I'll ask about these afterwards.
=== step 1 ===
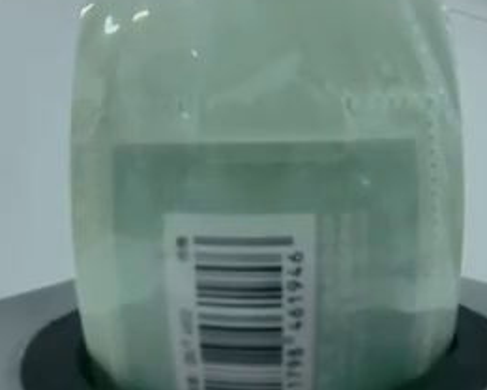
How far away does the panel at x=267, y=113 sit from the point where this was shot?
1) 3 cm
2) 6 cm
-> 2
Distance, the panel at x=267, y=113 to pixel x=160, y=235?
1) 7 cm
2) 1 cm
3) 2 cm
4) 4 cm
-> 4
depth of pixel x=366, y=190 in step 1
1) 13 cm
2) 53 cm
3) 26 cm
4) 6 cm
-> 4
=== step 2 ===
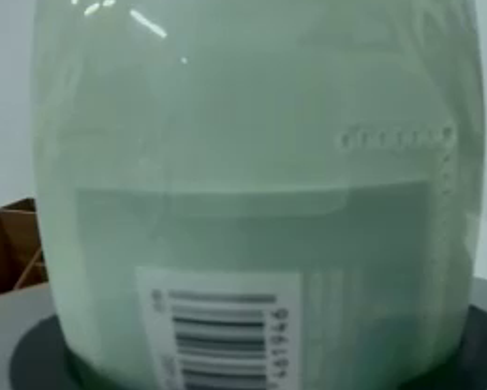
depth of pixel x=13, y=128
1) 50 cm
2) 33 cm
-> 1
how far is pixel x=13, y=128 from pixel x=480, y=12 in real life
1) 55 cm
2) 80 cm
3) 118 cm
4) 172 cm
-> 3
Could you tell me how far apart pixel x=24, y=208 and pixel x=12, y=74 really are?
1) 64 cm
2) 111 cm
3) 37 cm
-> 3
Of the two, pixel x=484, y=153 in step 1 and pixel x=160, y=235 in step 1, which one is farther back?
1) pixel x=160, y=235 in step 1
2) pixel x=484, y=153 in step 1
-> 2
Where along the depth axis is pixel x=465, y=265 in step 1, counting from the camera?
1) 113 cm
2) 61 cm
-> 1
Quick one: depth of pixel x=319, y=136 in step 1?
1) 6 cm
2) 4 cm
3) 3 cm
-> 1
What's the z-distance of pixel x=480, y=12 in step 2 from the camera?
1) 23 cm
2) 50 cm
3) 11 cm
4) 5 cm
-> 2
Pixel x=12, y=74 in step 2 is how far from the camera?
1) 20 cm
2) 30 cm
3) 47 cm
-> 3
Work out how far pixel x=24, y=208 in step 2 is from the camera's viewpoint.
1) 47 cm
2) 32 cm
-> 2
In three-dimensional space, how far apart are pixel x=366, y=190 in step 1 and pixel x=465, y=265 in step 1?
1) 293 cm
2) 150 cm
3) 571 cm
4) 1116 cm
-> 2
